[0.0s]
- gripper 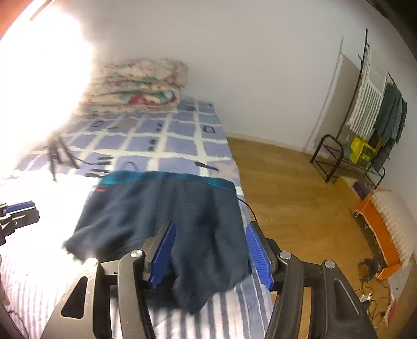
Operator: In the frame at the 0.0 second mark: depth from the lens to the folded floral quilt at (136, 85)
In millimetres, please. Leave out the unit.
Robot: 754
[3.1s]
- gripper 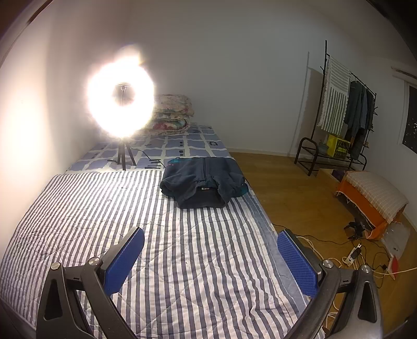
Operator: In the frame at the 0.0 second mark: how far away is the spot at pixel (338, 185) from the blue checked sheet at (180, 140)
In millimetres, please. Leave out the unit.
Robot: 1587
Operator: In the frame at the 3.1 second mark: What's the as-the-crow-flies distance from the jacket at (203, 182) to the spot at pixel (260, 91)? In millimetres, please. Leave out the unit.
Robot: 1831
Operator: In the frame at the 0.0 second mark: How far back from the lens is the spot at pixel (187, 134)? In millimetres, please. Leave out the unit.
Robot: 710
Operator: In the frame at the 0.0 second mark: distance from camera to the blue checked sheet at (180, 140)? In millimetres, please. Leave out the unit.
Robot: 650
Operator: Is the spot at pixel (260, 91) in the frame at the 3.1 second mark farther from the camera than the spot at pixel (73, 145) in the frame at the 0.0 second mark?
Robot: Yep
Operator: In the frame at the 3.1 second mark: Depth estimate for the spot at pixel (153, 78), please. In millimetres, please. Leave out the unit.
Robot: 1475
